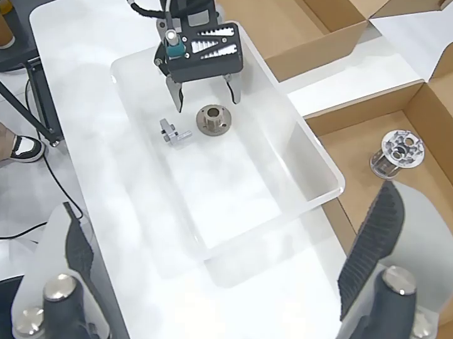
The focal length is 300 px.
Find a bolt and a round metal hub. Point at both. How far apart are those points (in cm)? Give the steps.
Bolt: at (397, 279), depth ≈ 7.5 cm
Round metal hub: at (213, 120), depth ≈ 46.1 cm
Gap across the image ≈ 12.7 cm
Depth gap = 46.1 - 7.5 = 38.6 cm
Total distance = sqrt(gap across the image^2 + depth gap^2) = sqrt(12.7^2 + 38.6^2) = 40.6 cm
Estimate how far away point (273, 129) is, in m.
0.46
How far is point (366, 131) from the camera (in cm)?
48.3
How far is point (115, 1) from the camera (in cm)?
57.8
